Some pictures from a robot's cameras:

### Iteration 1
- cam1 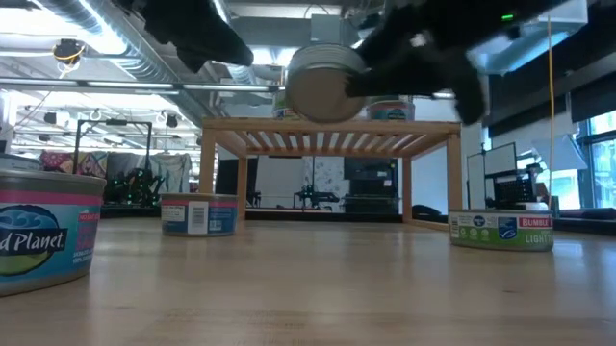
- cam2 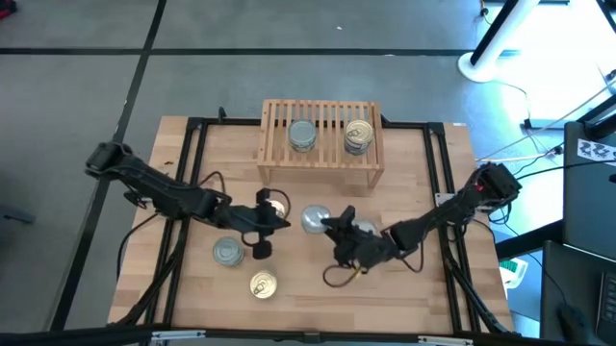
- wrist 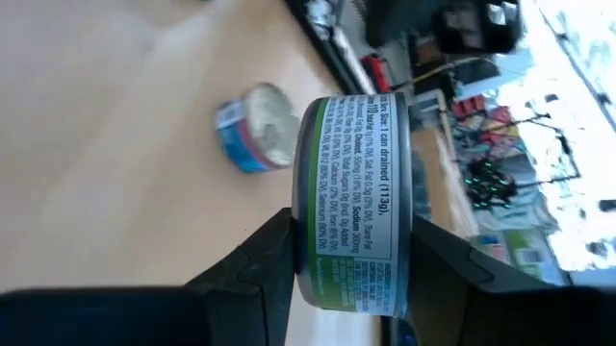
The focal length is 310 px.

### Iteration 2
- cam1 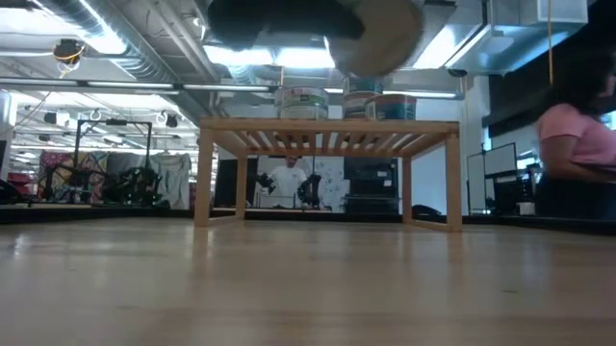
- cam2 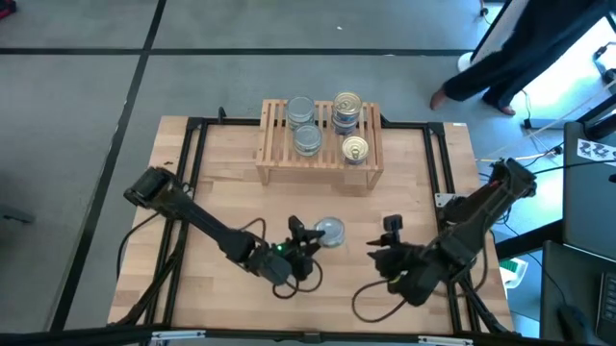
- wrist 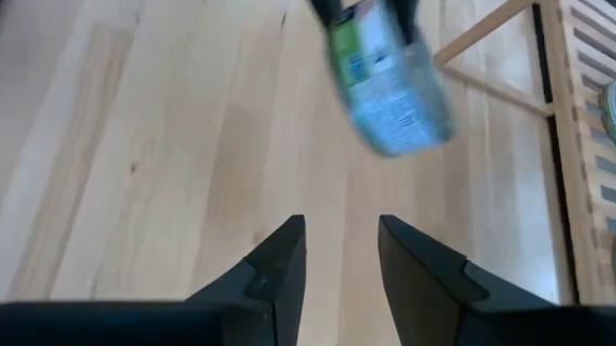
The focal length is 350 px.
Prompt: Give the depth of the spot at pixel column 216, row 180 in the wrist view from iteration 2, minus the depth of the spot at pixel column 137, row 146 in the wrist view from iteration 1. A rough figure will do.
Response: 10 cm

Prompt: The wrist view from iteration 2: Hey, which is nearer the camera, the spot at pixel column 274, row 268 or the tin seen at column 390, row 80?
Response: the spot at pixel column 274, row 268

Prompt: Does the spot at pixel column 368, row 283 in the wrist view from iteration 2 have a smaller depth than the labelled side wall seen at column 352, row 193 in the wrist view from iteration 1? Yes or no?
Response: no

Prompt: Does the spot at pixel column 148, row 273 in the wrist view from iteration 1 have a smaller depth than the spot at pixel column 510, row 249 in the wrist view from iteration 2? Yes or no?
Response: yes

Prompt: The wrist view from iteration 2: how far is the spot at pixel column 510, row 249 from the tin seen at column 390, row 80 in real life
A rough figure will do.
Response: 41 cm

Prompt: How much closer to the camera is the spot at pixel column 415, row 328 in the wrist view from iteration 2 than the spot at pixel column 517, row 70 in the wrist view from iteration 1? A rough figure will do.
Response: 353 cm

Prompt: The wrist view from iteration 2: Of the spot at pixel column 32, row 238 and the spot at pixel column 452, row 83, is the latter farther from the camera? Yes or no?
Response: yes

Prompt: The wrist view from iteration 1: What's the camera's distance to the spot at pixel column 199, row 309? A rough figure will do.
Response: 4 cm

